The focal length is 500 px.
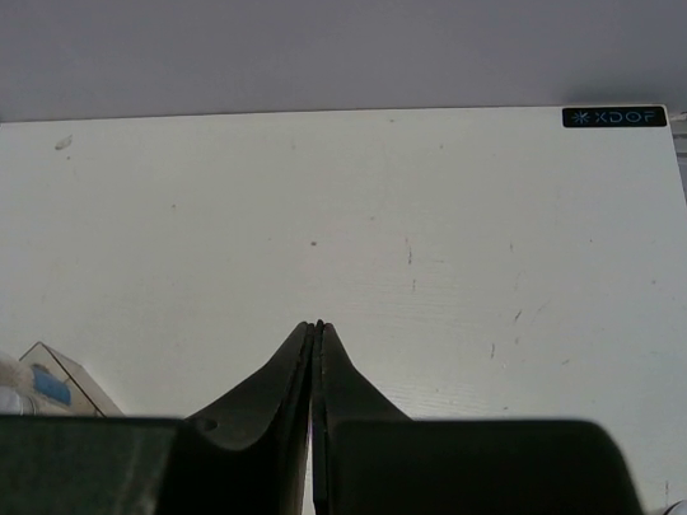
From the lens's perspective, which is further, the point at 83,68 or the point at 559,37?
the point at 83,68

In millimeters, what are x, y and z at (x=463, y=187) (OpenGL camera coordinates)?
(139, 80, -582)

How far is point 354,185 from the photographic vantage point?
0.614 meters

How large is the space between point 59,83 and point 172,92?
0.181 metres

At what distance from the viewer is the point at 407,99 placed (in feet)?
2.152

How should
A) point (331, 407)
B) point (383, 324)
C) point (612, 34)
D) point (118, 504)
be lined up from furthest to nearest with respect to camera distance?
point (612, 34)
point (383, 324)
point (331, 407)
point (118, 504)

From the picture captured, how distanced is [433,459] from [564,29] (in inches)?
24.35

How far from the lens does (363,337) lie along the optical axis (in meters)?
0.503

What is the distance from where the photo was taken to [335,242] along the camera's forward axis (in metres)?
0.573

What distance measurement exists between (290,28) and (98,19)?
0.250m

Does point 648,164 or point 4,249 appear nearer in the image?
point 648,164

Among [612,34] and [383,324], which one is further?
[612,34]

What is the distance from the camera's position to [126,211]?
0.663m

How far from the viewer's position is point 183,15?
23.90 inches

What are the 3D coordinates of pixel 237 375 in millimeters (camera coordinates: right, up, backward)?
(-109, -122, -505)

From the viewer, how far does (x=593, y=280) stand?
491mm

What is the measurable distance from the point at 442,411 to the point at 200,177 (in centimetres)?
43.6

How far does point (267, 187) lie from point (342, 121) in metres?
0.139

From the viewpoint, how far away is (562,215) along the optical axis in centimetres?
53.8

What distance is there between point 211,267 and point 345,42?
31.0cm

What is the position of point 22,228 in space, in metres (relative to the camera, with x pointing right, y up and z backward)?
(-0.449, 0.041, -0.685)

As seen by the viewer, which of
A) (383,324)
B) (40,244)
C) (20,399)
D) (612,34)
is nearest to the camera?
(20,399)

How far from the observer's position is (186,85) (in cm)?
69.9
